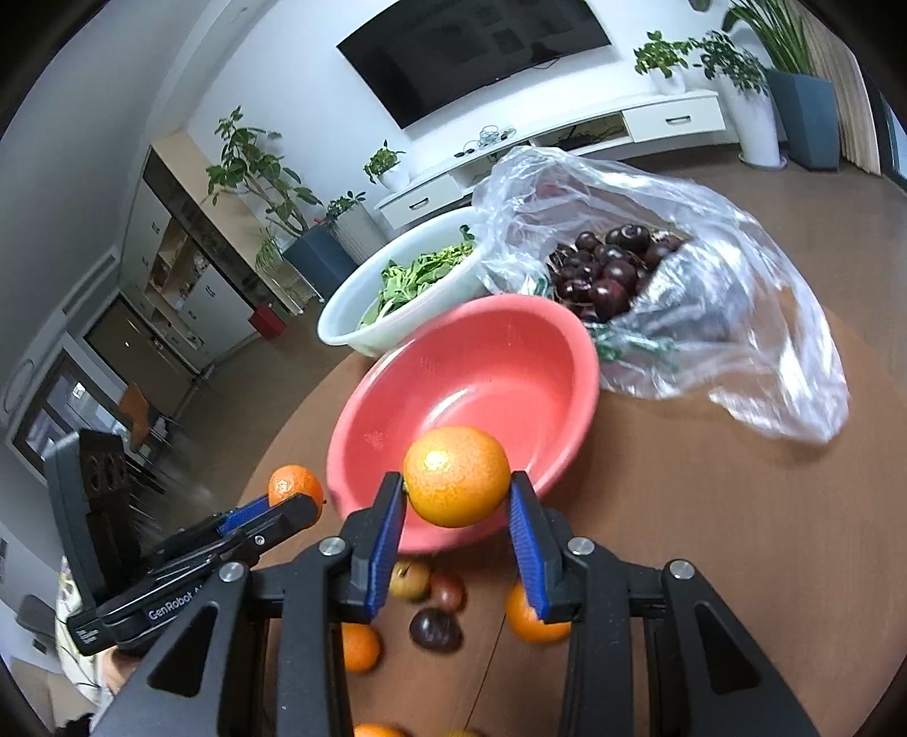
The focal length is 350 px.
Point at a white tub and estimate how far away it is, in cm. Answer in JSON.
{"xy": [338, 326], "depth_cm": 38.2}
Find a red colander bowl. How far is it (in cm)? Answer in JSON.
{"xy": [508, 367], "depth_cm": 27.3}
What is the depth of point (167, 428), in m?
3.362
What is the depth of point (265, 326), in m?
2.780
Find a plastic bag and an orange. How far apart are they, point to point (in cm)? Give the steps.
Plastic bag: at (725, 321), depth ≈ 17.1 cm
Orange: at (454, 469), depth ≈ 10.5 cm
Difference in the image plane ≈ 18.8 cm
Depth difference = 17.1 − 10.5 = 6.6 cm
Distance = √(difference in the image plane² + depth difference²) = √(18.8² + 6.6²) = 19.9 cm
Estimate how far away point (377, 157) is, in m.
1.644
